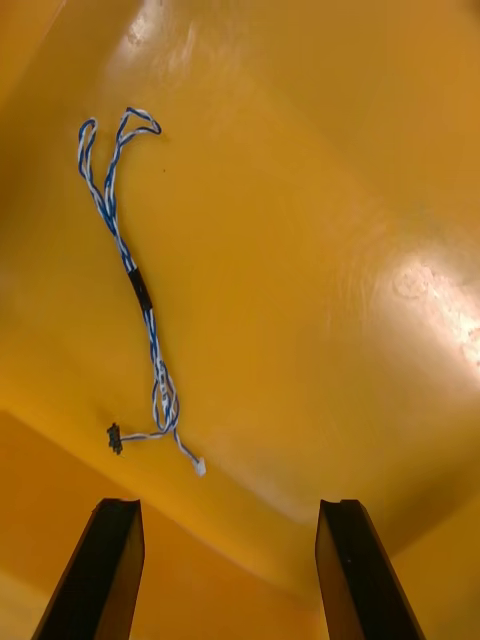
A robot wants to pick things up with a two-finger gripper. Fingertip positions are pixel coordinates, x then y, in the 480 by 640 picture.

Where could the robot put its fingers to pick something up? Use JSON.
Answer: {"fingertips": [[111, 450], [128, 409]]}

